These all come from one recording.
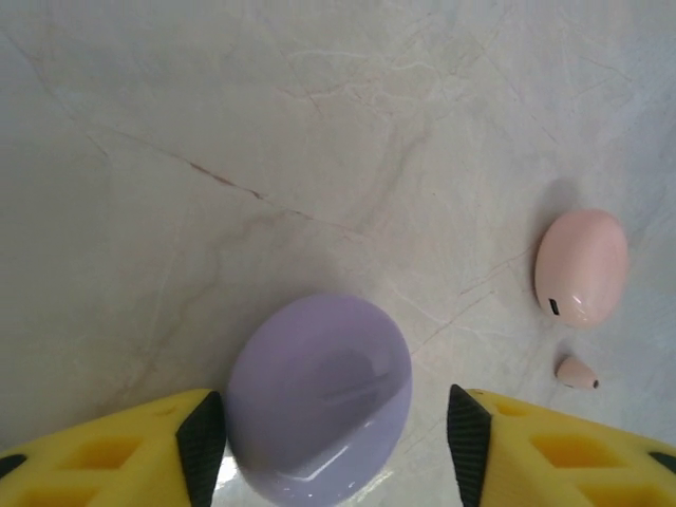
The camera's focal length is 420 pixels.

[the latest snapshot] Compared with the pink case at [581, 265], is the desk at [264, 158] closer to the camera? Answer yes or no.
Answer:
yes
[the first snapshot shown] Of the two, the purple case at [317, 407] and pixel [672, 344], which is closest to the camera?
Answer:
purple case at [317, 407]
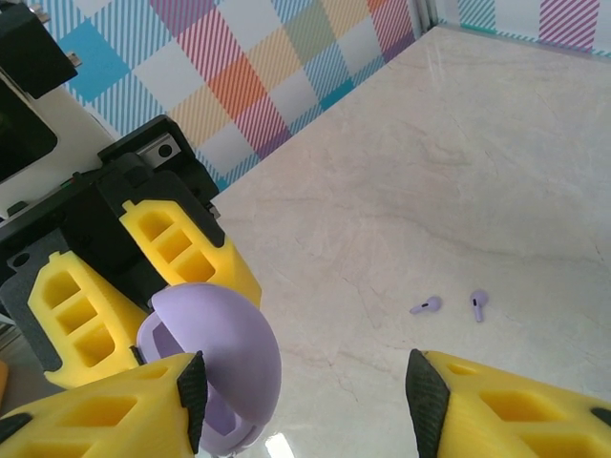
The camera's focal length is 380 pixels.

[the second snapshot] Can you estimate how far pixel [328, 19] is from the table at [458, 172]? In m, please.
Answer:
0.412
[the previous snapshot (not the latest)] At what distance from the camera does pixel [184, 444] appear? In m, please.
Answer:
0.070
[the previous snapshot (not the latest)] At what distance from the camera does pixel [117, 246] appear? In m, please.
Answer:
0.080
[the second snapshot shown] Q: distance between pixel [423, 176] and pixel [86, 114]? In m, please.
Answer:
0.475
